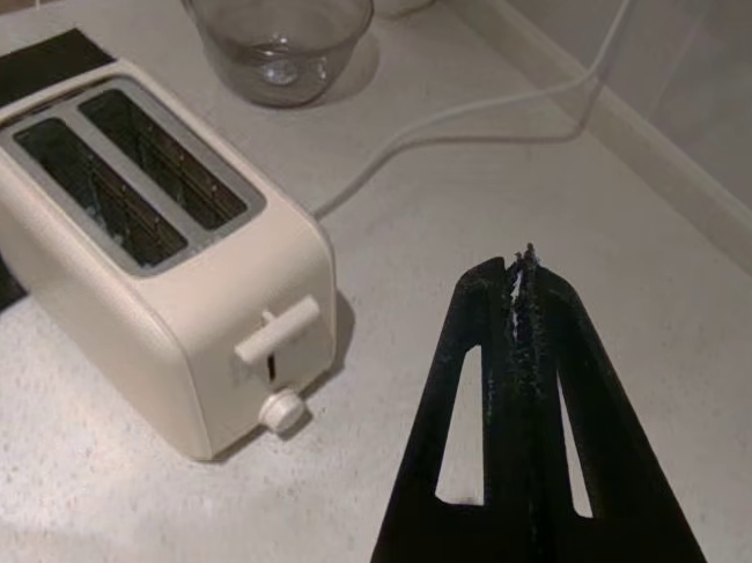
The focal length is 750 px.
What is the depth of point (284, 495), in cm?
51.2
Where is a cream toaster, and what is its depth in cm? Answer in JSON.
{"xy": [166, 253], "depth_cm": 40.9}
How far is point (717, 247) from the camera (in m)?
0.72
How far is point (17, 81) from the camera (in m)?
0.67
